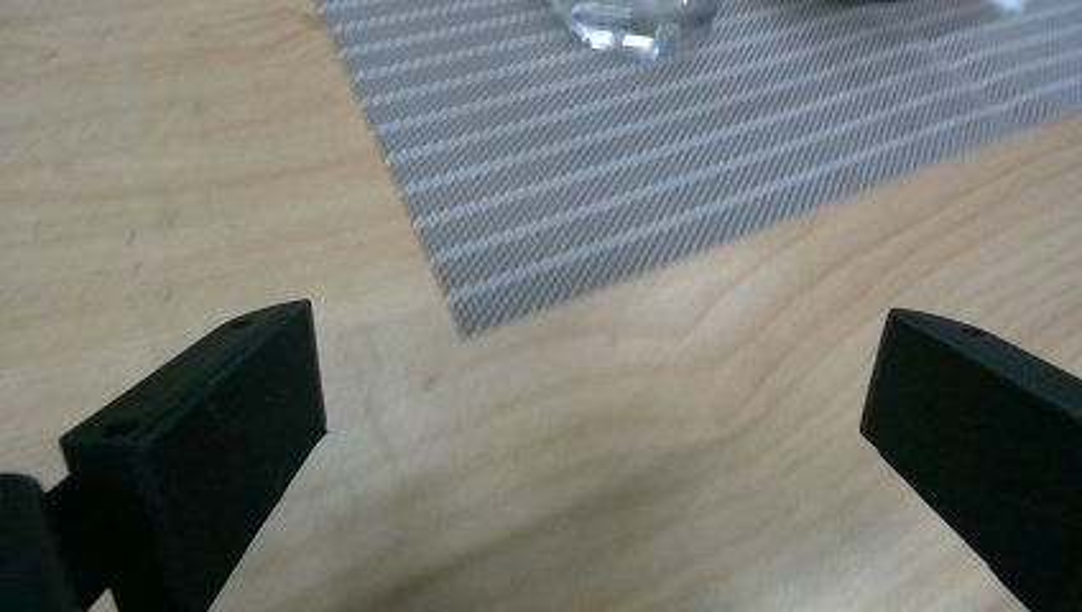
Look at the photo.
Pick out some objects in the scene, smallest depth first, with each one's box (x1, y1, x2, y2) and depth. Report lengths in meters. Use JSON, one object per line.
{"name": "black object", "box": [0, 301, 327, 612], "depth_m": 0.067}
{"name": "gray striped placemat", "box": [322, 0, 1082, 334], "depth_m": 0.170}

